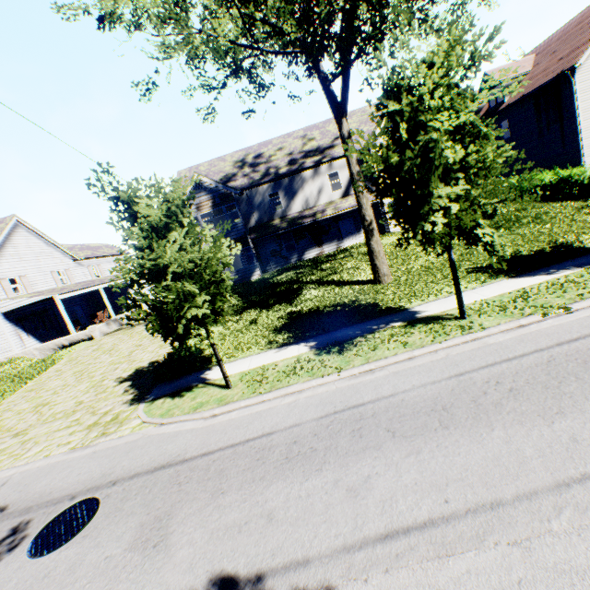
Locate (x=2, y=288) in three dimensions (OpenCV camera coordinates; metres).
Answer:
(-22.96, -0.54, 23.14)

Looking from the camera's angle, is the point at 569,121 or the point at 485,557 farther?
the point at 569,121

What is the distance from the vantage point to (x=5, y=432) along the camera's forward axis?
1139 cm

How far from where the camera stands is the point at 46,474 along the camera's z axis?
7.43 metres

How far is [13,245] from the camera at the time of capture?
25125 millimetres

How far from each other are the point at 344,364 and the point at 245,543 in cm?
464

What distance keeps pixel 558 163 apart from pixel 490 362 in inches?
973

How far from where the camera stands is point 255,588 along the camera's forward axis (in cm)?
349

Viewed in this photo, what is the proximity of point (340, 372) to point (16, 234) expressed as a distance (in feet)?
105

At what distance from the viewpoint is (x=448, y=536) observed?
339cm

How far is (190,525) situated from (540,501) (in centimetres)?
482

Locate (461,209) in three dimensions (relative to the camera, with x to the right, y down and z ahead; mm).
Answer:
(4070, -2086, 7215)

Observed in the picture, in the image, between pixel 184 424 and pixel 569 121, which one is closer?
pixel 184 424

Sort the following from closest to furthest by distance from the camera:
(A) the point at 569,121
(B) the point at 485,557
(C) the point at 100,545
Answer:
(B) the point at 485,557, (C) the point at 100,545, (A) the point at 569,121

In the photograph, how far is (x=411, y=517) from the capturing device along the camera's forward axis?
3707 mm

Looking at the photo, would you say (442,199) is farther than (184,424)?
No

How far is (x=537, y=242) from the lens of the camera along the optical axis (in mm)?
12602

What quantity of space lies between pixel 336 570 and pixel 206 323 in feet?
20.4

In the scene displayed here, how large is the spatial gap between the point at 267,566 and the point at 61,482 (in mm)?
6117

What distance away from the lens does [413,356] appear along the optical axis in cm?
740

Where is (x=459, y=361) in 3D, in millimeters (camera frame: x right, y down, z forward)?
(3693, 1500, 6621)

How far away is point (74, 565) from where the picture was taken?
458 centimetres

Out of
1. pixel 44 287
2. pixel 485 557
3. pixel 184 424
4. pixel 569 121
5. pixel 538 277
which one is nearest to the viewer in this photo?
pixel 485 557
